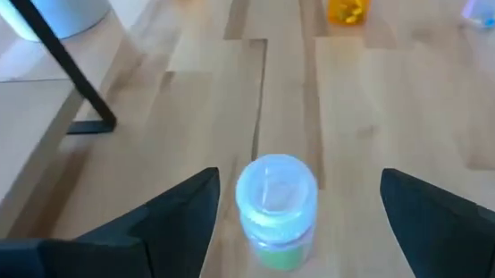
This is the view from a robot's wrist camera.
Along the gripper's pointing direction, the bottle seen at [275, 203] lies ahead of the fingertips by 6 mm.
